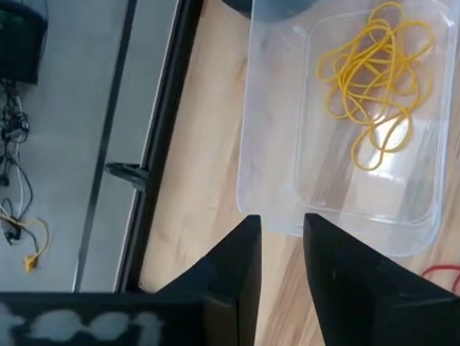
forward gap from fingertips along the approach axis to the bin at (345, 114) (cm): 20.3
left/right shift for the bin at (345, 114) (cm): right: 6.9
